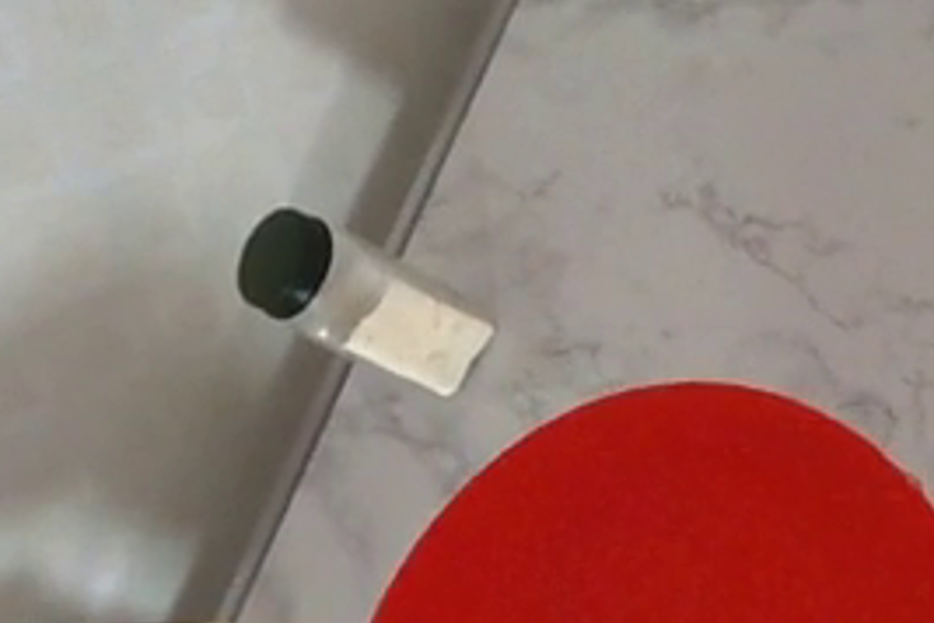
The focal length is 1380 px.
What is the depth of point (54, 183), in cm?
61.5
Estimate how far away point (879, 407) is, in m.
0.479
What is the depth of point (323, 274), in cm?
53.7
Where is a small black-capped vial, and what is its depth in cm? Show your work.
Pixel: (369, 309)
Endpoints: (245, 241), (473, 363)
Span in the image = √((473 − 245)² + (363 − 241)²) = 259 px
Physical span ≈ 11.0 cm
Depth = focal length × physical span / span in the image = 1380 × 11.0 / 259 = 58.6 cm
